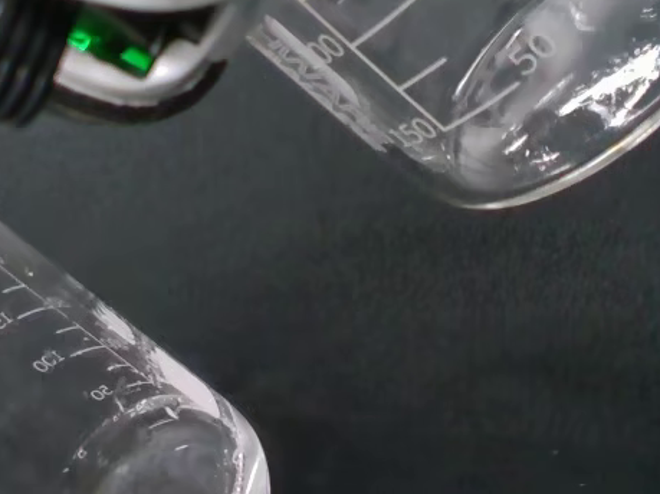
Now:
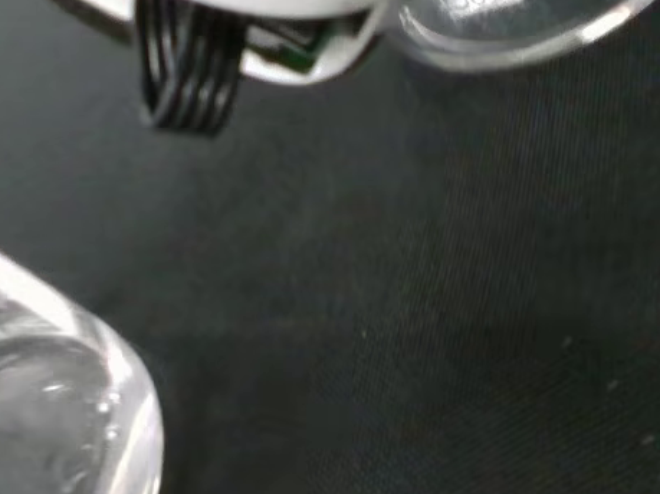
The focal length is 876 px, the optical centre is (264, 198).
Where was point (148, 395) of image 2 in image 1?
[262, 461]
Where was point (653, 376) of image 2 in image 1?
[609, 485]
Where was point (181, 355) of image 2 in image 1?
[285, 432]
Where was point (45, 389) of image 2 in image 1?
[194, 453]
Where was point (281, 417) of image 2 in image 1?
[356, 486]
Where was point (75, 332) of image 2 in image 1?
[216, 414]
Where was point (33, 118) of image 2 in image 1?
[173, 224]
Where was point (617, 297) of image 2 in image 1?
[592, 426]
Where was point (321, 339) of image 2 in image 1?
[387, 432]
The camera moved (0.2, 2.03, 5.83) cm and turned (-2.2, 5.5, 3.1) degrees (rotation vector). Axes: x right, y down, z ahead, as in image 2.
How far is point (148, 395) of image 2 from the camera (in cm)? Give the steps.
Match in image 1: (262, 461)
Lens distortion: small
Corrected for the turn = (262, 461) rotated by (2.2, -5.5, -3.1) degrees = (191, 428)
Disparity in x = 191 − 148 = 43 px
Pixels from centre = 191 − 264 = -73 px
Depth = (focal length × move right − pixels from centre × move ahead) / disparity = (876 × 0.2 − (-73) × 5.83) / 43 = (175.2 − (-425.59)) / 43 = 600.79 / 43 = 14.0 cm
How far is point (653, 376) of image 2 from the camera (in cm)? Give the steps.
Match in image 1: (609, 485)
Lens distortion: small
Corrected for the turn = (609, 485) rotated by (2.2, -5.5, -3.1) degrees = (525, 424)
Disparity in x = 525 − 653 = -128 px
Pixels from centre = 525 − 264 = 261 px
Depth = (focal length × move right − pixels from centre × move ahead) / disparity = (876 × 0.2 − 261 × 5.83) / (-128) = (175.2 − 1521.63) / (-128) = -1346.43 / (-128) = 10.5 cm
